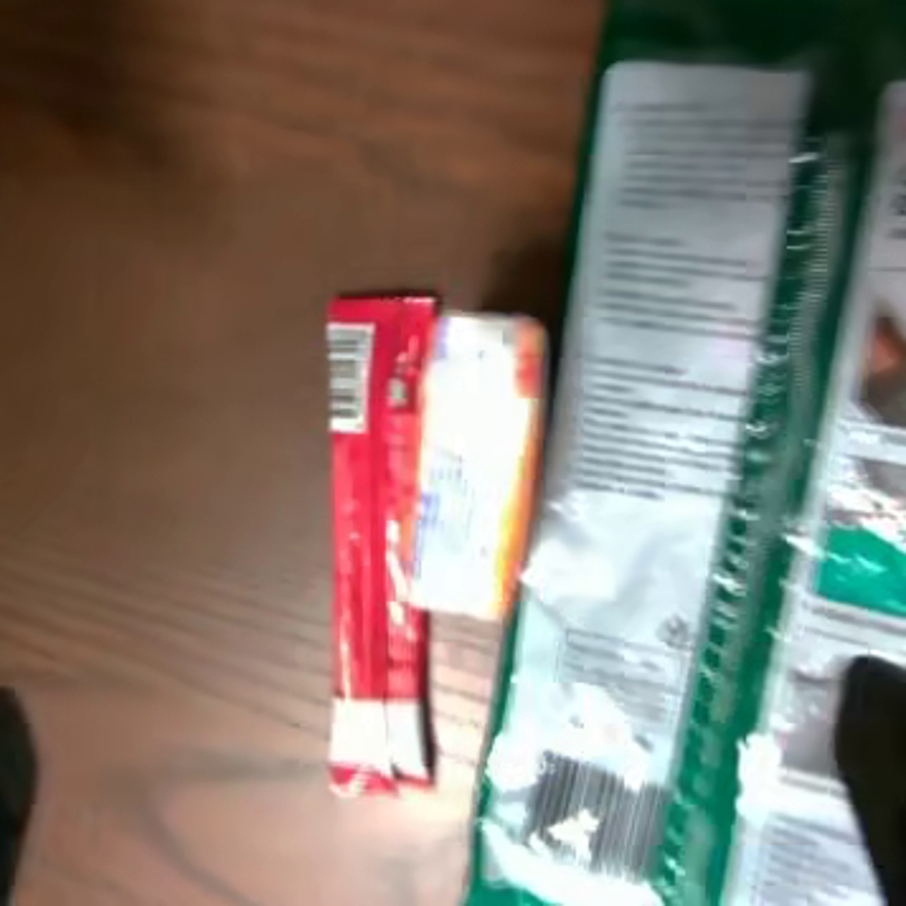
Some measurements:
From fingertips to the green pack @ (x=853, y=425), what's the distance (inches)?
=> 6.4 in
